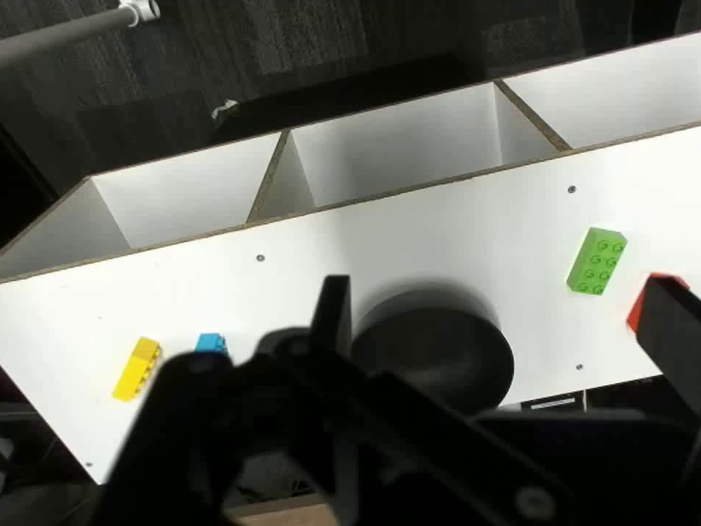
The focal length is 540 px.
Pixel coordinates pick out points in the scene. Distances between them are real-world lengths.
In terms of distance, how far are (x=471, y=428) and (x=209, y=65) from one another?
1.27m

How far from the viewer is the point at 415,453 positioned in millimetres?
78

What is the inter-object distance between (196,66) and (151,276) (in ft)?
2.74

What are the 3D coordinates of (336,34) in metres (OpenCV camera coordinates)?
(-0.028, -0.499, 1.181)

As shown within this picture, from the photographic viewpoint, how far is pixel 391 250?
20.30 inches

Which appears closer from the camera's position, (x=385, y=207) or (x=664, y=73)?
(x=385, y=207)

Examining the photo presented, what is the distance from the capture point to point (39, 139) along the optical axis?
132.1cm

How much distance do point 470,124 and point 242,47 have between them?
67.4cm

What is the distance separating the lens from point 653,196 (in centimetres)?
48.1

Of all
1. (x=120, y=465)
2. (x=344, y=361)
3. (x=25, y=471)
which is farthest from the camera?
(x=25, y=471)

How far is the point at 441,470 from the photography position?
0.238 ft

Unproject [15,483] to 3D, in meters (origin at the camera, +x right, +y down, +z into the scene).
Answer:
(-1.116, 0.742, 1.896)

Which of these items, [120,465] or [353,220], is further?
[353,220]

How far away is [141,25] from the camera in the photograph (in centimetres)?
117.9

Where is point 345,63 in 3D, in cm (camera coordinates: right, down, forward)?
(-1.1, -45.0, 121.4)

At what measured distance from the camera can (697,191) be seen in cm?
47.8

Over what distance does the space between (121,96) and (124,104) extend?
0.060 ft

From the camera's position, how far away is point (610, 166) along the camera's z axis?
18.42 inches

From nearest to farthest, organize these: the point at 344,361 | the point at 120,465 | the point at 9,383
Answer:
the point at 120,465 → the point at 344,361 → the point at 9,383

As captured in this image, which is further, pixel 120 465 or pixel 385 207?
pixel 385 207

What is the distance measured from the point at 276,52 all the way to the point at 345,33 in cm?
15.9

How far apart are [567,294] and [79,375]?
0.53 metres

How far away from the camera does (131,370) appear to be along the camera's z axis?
1.821 ft
